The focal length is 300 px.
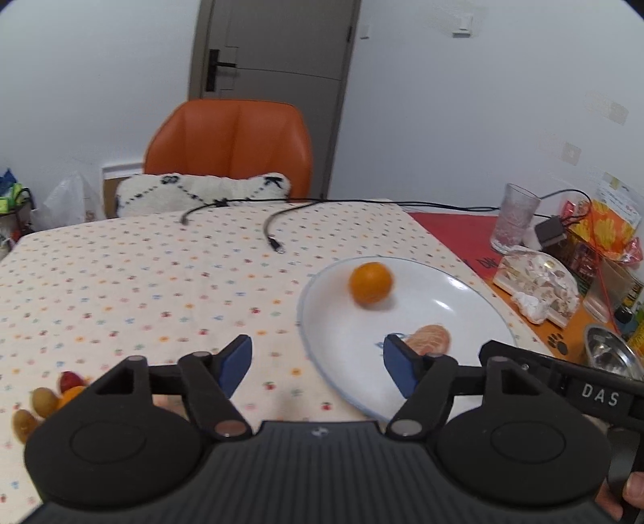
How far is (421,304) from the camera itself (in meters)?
0.306

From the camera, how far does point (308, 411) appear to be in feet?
0.661

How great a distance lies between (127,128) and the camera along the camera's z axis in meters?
1.187

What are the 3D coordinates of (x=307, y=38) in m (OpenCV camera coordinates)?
(-0.071, -1.253, 1.269)

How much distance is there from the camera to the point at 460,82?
33.21 inches

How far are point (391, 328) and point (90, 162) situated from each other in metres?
1.697

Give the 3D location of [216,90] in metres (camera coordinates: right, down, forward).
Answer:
(-0.533, -0.920, 1.278)

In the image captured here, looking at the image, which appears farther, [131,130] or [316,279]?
[131,130]

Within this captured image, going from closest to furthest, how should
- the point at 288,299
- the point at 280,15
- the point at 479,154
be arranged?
the point at 288,299 < the point at 479,154 < the point at 280,15

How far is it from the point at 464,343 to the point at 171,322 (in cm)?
28.2

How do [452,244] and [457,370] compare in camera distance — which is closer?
[457,370]

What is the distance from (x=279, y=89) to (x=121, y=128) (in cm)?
87.4

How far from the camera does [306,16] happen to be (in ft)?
3.888

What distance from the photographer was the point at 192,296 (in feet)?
0.926

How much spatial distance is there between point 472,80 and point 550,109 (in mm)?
326

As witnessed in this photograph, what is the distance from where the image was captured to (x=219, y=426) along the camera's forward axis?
0.060 metres

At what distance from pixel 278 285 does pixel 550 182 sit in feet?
2.647

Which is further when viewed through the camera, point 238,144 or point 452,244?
point 238,144

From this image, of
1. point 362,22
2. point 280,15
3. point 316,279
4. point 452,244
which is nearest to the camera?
point 316,279

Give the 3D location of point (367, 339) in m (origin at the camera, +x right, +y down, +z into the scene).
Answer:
(0.043, 0.063, 0.263)

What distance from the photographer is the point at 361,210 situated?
0.525 meters

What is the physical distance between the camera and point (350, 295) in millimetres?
292

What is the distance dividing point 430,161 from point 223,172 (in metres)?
0.774
